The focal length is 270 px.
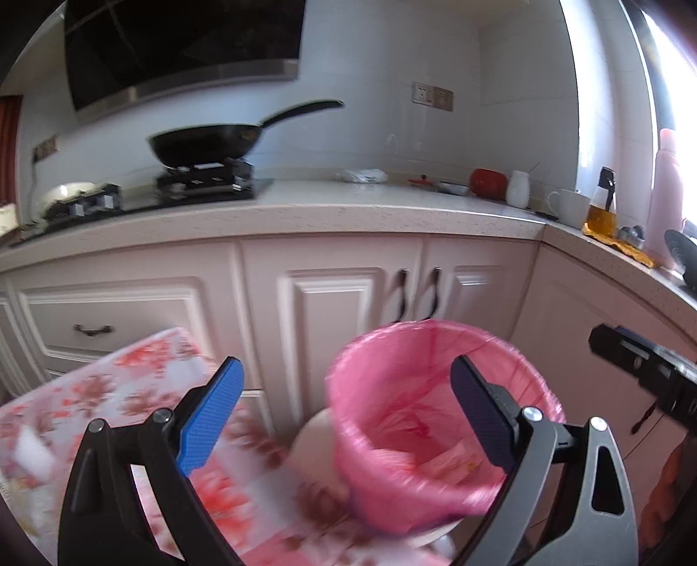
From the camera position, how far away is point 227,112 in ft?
2.288

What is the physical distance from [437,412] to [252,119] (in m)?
0.955

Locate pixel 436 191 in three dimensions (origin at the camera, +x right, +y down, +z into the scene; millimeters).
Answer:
(252, -271, 703)

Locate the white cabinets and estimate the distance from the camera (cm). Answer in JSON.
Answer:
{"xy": [331, 314], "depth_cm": 45.3}

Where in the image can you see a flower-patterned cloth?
(113,392)

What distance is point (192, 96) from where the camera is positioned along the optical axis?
2.077 feet

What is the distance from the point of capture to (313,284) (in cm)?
42.5

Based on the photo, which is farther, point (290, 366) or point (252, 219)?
point (290, 366)

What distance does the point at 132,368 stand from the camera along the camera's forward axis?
0.959 feet

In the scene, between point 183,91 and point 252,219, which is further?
point 183,91

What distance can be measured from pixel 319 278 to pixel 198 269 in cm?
19.3

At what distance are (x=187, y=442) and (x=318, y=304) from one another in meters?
0.380

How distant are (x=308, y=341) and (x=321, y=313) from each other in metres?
0.063

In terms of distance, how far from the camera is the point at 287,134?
78.4 cm

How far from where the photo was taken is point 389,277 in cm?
44.5

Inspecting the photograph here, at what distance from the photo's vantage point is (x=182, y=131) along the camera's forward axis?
0.401 meters

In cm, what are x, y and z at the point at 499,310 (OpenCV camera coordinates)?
(34.5, 5.4, 54.0)

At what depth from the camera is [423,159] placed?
2.972 feet

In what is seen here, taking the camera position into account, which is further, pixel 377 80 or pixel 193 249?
pixel 377 80
